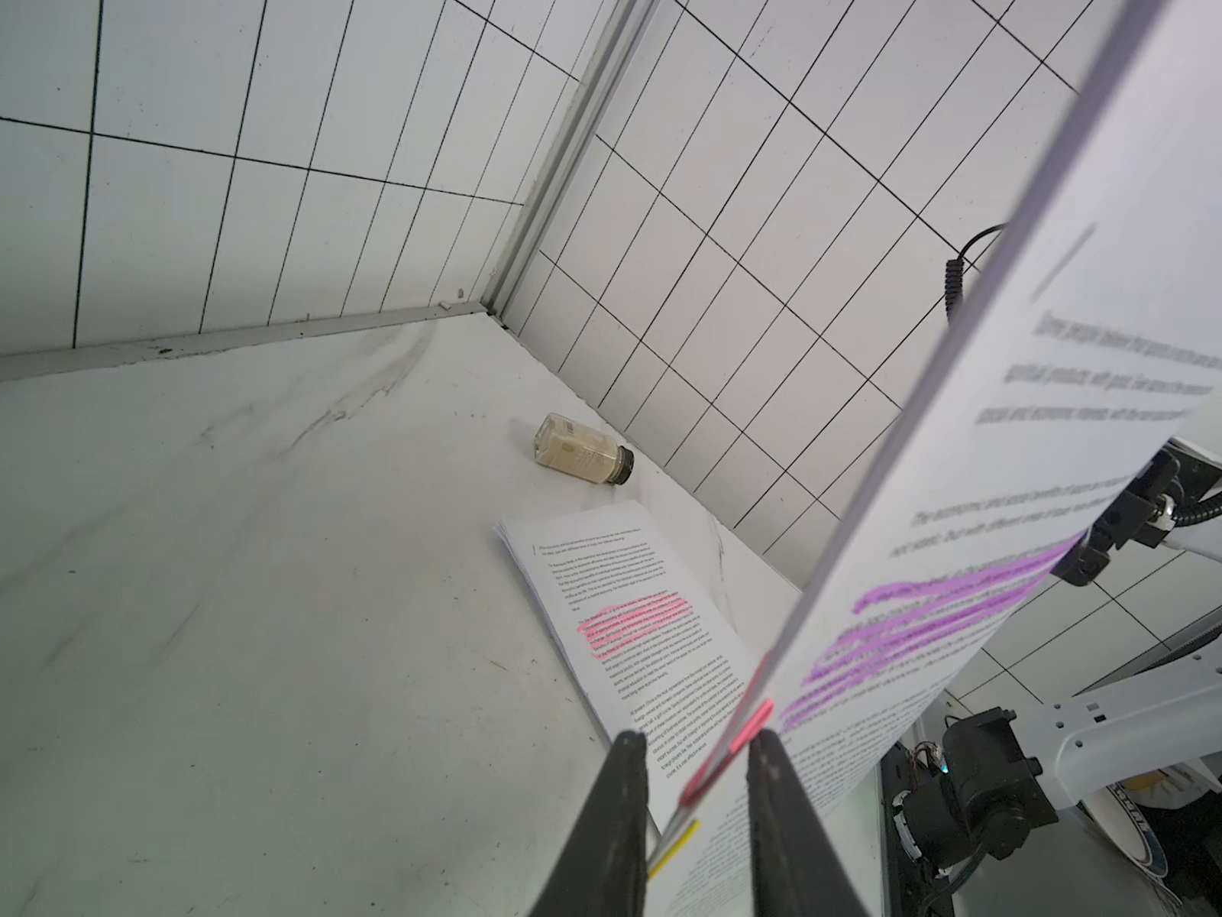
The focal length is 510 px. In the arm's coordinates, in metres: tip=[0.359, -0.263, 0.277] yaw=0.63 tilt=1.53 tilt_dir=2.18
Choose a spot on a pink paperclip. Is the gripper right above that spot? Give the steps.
Pink paperclip: pixel (755, 720)
Going straight down, the gripper lands at: (686, 751)
Offset right in the picture ~ 0.006 m
Offset up in the picture ~ 0.001 m
Picture right, in the arm's axes = (cos(yaw), sin(yaw)) = (cos(0.63), sin(0.63)) = (0.808, 0.589)
Picture up, in the arm's axes = (-sin(yaw), cos(yaw)) = (-0.589, 0.808)
Move = offset right * picture right + offset up * picture up = 0.006 * (0.808, 0.589) + 0.001 * (-0.589, 0.808) = (0.004, 0.004) m
Goal = tip + move = (0.359, -0.263) + (0.004, 0.004) = (0.363, -0.259) m
Distance to move = sqrt(0.004**2 + 0.004**2) = 0.006 m
Lined up (within 0.02 m)? 0.006 < 0.02, so yes
